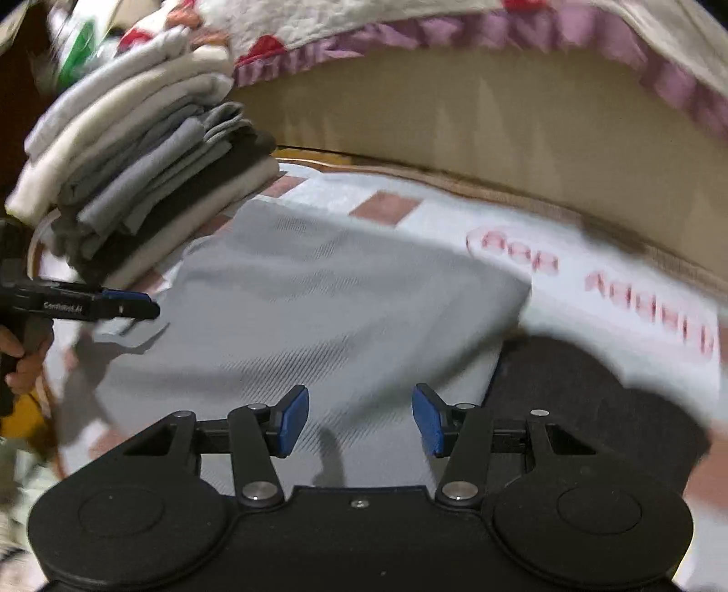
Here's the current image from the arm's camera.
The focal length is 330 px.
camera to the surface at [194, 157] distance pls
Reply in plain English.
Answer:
About 37.3 cm from the camera.
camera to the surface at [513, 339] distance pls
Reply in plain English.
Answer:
About 22.0 cm from the camera.
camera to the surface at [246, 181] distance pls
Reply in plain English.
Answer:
About 45.9 cm from the camera.
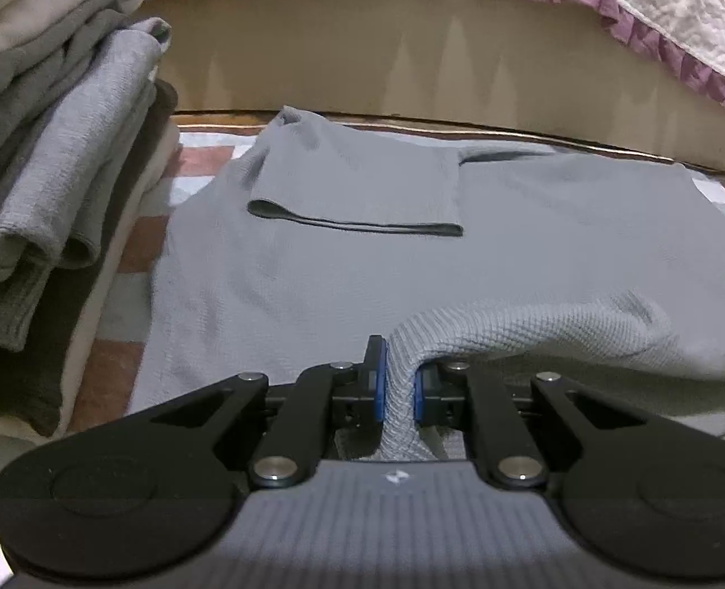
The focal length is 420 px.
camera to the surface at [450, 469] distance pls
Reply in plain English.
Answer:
About 6.6 cm from the camera.
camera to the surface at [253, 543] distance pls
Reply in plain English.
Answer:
About 4.8 cm from the camera.
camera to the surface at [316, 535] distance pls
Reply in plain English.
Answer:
About 5.0 cm from the camera.
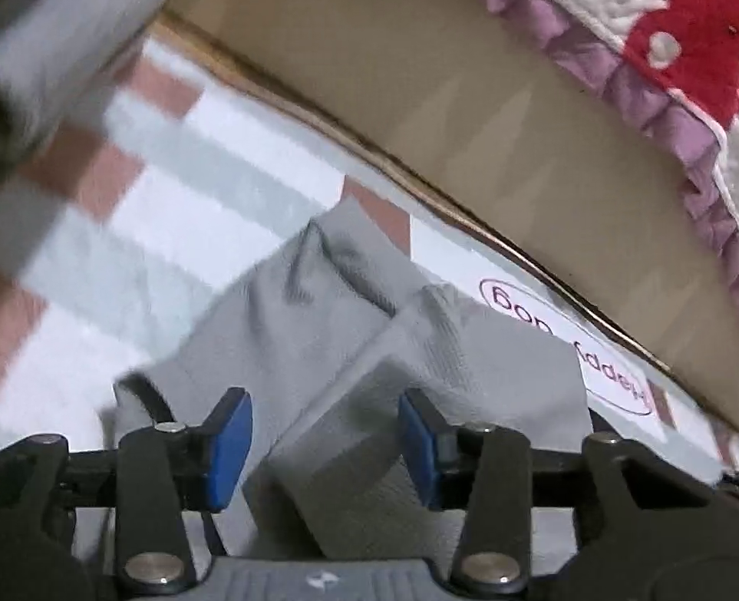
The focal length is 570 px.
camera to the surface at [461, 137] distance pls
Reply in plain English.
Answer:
About 52.7 cm from the camera.
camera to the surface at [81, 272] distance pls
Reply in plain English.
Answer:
About 25.3 cm from the camera.
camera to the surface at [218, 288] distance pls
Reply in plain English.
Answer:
About 30.0 cm from the camera.
